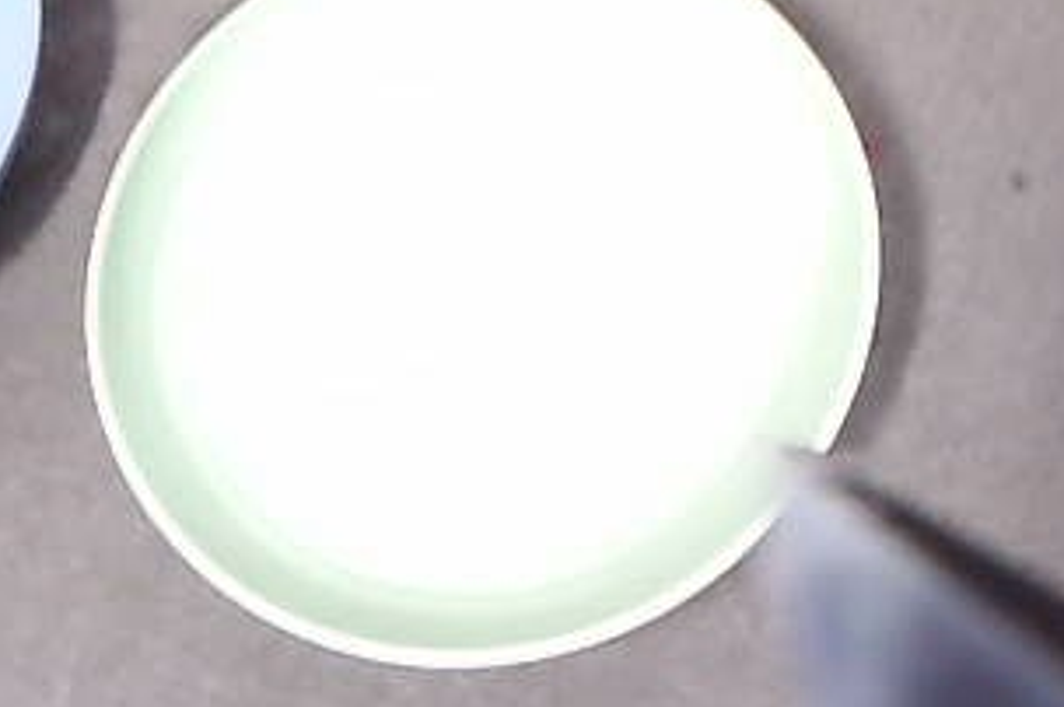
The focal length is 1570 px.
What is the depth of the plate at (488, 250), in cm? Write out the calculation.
True span ≈ 19.9 cm
Edge pixels: (201, 568), (766, 3)
Span in the image = √((766 − 201)² + (568 − 3)²) = 799 px
Depth = focal length × true span / span in the image = 1570 × 19.9 / 799 = 39.1 cm
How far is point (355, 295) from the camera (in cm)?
42.3
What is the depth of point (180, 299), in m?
0.44
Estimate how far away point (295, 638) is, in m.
0.39
